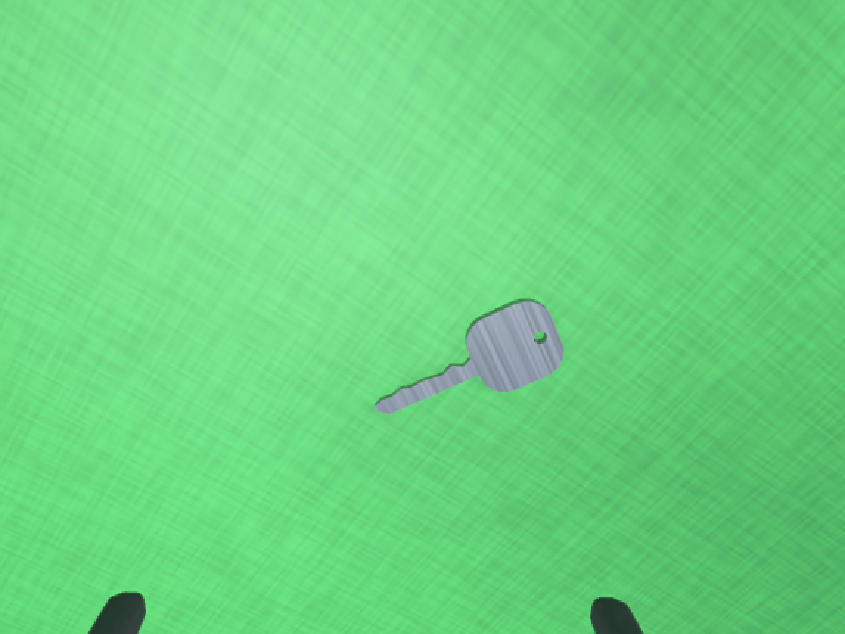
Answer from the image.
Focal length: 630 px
To face the key at x=494, y=354 head-on, the hand should translate 1.5 inches right and 0.6 inches up.
The gripper's remaining advance to be level with the spot at x=842, y=591 is 3.7 inches.
Measured against the claw, the spot at x=842, y=591 lies right.
The TCP reaches the spot at x=825, y=300 after a tool-frame translation of 5.3 inches right, 1.2 inches up and 3.5 inches forward.
Before approaching the spot at x=817, y=291, the arm must first move 5.2 inches right and 1.3 inches up.
The distance between the camera and the key at x=494, y=354 comes out to 7.4 inches.
